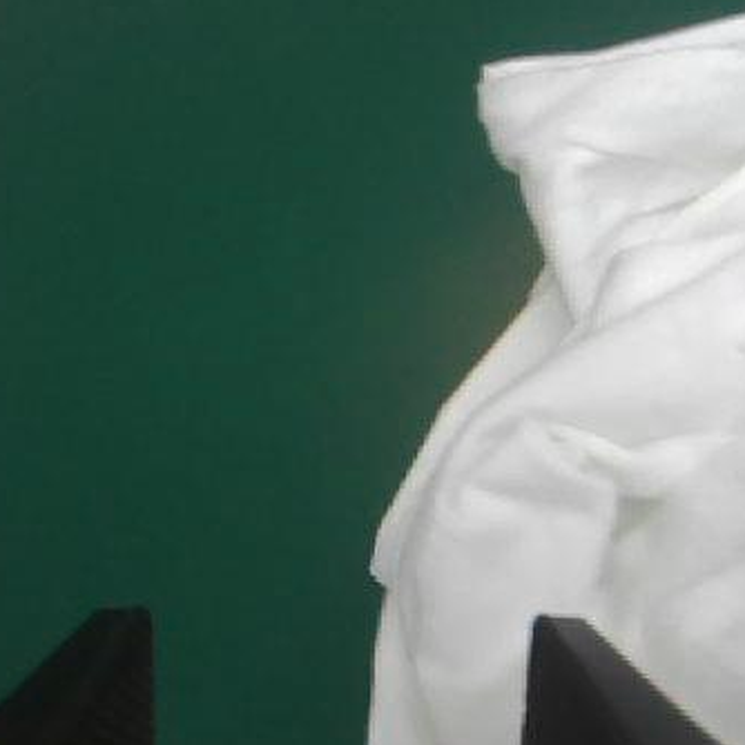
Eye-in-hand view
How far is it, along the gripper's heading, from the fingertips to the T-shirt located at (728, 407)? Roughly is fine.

Something like 10 cm.

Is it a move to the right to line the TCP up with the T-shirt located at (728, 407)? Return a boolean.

True

